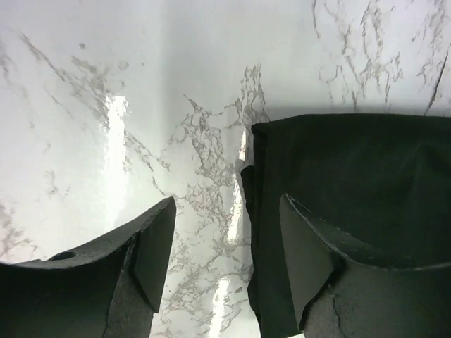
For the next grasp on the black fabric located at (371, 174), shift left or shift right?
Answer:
right
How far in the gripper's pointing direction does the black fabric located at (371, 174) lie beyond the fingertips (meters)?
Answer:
0.058 m
